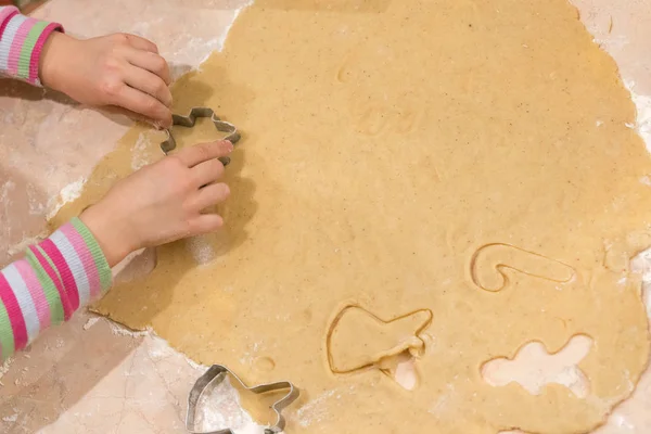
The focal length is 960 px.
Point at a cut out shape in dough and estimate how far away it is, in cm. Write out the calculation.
Position in the image: (543, 368)
Edge pixels: (482, 373), (587, 354)
Span in pixels = sqrt((587 - 482)**2 + (373 - 354)**2) = 107 px
True span ~ 7.9 cm
Distance = focal length * true span / span in pixels = 960 * 7.9 / 107 = 70.9 cm
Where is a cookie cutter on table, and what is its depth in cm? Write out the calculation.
Position in the image: (191, 123)
Edge pixels: (165, 130), (237, 128)
Span in pixels = sqrt((237 - 165)**2 + (130 - 128)**2) = 72 px
True span ~ 5.8 cm
Distance = focal length * true span / span in pixels = 960 * 5.8 / 72 = 77.3 cm
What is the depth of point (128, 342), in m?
0.739
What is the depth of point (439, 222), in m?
0.739
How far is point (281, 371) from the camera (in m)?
0.715
